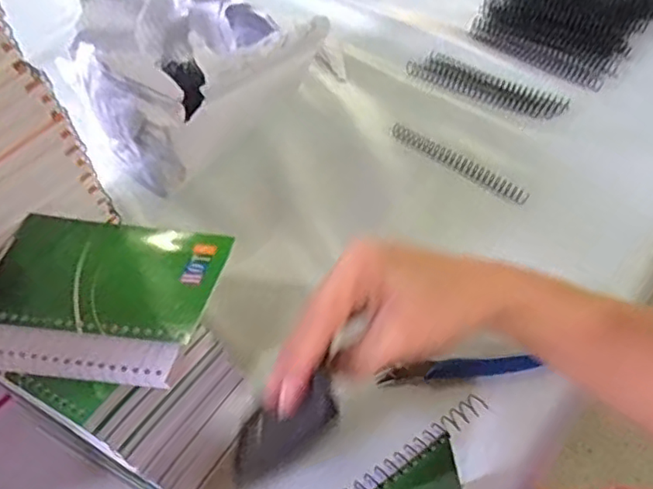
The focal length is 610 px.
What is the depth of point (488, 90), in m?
0.605
